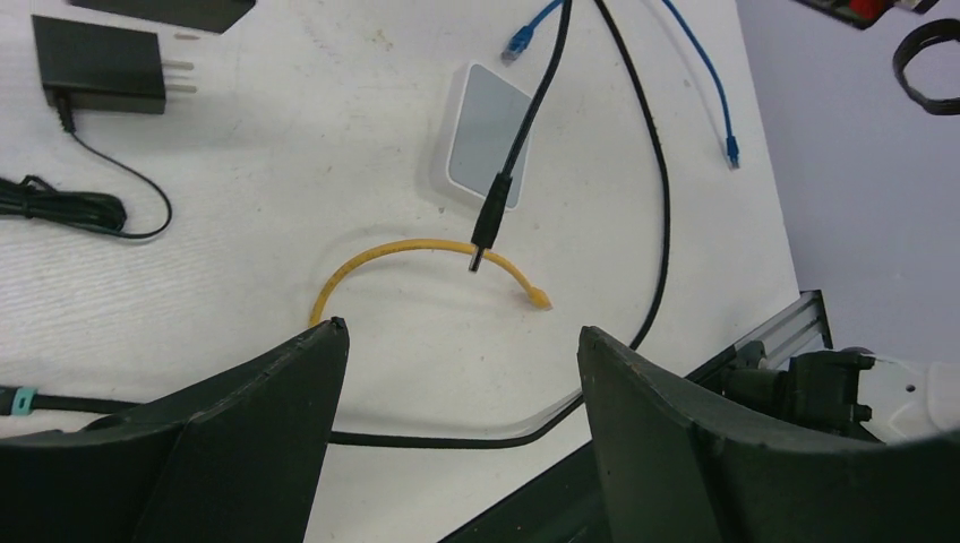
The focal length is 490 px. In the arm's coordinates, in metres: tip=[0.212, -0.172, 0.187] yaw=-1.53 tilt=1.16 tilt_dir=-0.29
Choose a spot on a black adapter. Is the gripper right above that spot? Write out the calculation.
Black adapter: at (101, 68)
Going straight down, the gripper lands at: (290, 343)
Error right in the image ≈ -0.105 m
Error up in the image ≈ 0.125 m
Image right, in the arm's axes = (cos(yaw), sin(yaw)) = (cos(-1.53), sin(-1.53)) = (0.041, -0.999)
Image up, in the arm's axes = (-sin(yaw), cos(yaw)) = (0.999, 0.041)
Move = error right · image right + error up · image up = -0.105 · (0.041, -0.999) + 0.125 · (0.999, 0.041) = (0.121, 0.110) m
New position = tip + move = (0.212, -0.172) + (0.121, 0.110) = (0.333, -0.062) m
Length of the move = √(0.121² + 0.110²) = 0.164 m
Lined up (within 0.02 m)? 0.164 ≥ 0.02, so no
